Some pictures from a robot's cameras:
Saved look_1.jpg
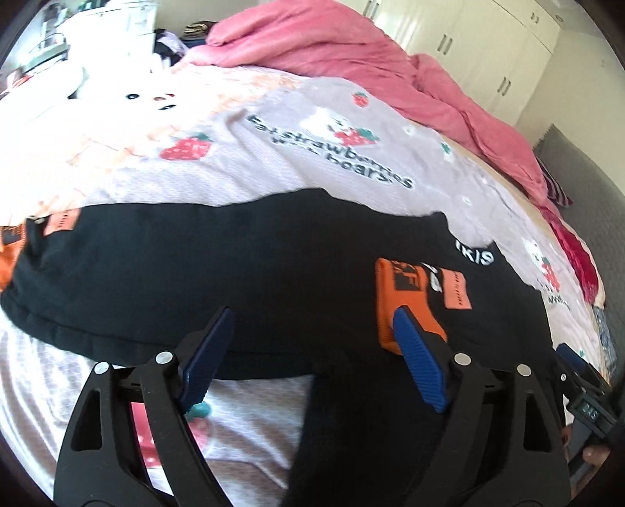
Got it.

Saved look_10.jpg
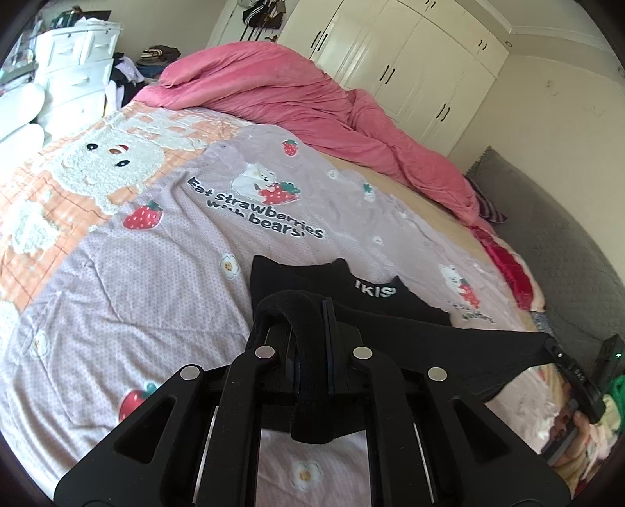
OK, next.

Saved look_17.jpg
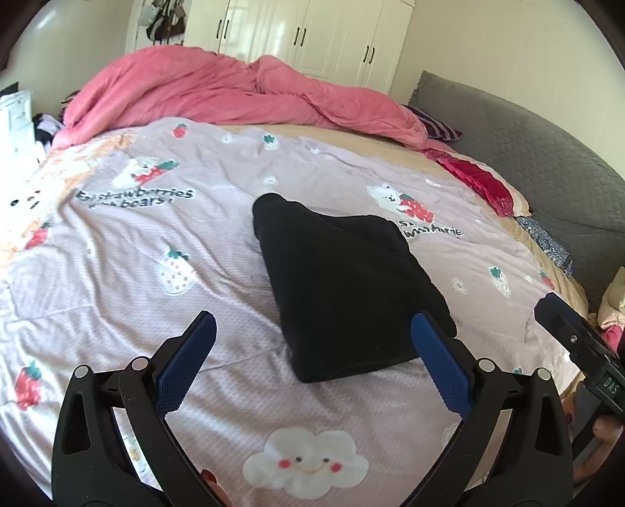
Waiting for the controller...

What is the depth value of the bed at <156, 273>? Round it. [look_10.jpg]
The distance from the camera to the bed at <156, 273> is 0.25 m.
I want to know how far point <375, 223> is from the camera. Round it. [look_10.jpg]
Point <375, 223> sits 0.60 m from the camera.
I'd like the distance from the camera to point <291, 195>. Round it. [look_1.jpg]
From the lens, point <291, 195> is about 0.20 m away.
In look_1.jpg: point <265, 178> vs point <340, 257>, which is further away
When point <265, 178> and point <340, 257> are compared by camera distance, the farther is point <265, 178>.
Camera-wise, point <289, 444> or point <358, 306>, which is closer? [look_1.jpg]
Of point <289, 444> and point <358, 306>, the shallower in depth is point <289, 444>.
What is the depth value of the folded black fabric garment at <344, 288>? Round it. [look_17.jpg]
The z-distance from the camera to the folded black fabric garment at <344, 288> is 0.22 m.
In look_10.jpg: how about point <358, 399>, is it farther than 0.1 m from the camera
no
